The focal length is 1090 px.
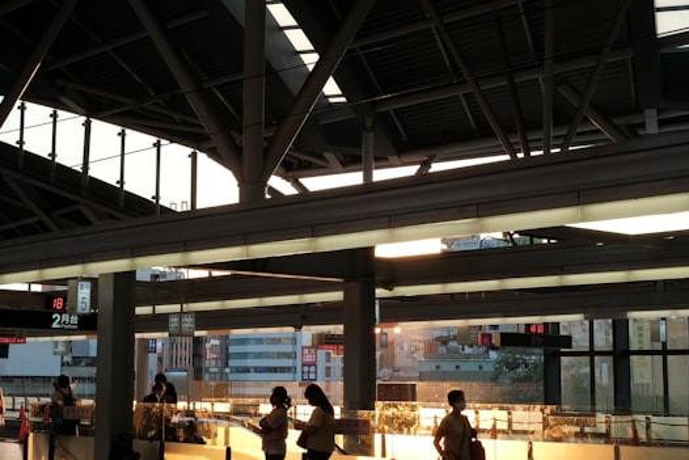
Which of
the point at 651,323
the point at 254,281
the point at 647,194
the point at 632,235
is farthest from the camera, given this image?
the point at 651,323

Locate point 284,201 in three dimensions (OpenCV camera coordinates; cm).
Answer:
(-80, -39, 1465)

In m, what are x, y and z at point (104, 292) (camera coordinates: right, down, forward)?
(-3.81, 1.00, 17.18)

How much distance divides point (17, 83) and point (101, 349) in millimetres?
12071

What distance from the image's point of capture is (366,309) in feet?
76.4

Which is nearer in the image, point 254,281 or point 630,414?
point 630,414

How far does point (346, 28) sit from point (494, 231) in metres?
6.03

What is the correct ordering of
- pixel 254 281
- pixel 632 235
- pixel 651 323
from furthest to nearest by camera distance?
pixel 651 323, pixel 254 281, pixel 632 235

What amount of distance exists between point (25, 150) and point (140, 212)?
4.89 metres

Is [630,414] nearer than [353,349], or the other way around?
[630,414]

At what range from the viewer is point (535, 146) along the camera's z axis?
100 feet

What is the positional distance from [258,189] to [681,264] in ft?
26.9

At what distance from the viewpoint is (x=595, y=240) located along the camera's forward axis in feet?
69.9

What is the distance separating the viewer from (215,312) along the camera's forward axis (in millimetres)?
37005

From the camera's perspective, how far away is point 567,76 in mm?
26742

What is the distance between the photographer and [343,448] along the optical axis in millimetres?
14068

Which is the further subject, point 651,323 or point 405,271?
point 651,323

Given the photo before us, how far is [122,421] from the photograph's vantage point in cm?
1677

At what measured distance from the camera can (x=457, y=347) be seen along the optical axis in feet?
184

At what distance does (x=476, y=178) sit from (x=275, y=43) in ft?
47.6

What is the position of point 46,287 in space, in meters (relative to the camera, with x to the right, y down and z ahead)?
(-15.19, 2.95, 55.14)

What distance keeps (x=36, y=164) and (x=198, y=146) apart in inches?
262

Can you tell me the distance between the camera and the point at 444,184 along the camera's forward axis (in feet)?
42.9
